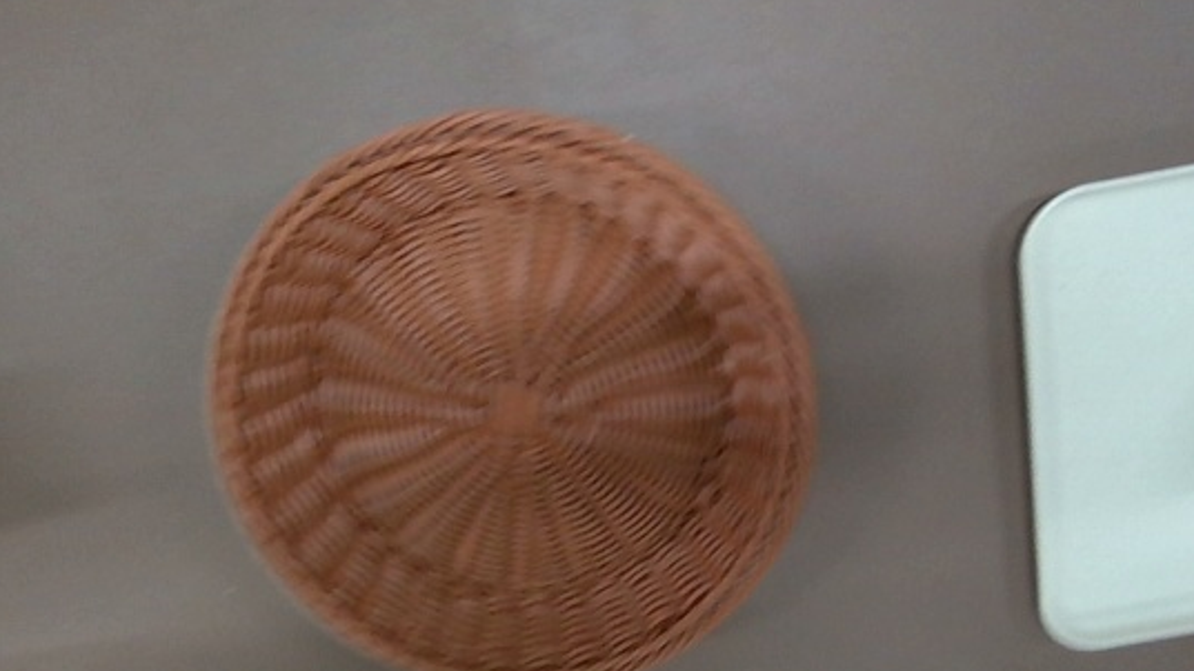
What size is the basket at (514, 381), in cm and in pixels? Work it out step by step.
True span ≈ 28.8 cm
Opposite edges: (297, 188), (724, 614)
Span in the image = √((724 − 297)² + (614 − 188)²) = 603 px
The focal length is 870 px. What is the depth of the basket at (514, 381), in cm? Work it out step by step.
Distance from the camera = focal length × true span / span in the image = 870 × 28.8 / 603 = 41.6 cm
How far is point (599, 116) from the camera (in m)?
0.428
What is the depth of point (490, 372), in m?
0.455
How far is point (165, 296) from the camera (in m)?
0.454
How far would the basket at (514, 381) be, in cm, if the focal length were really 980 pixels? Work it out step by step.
Distance from the camera = focal length × true span / span in the image = 980 × 28.8 / 603 = 46.8 cm
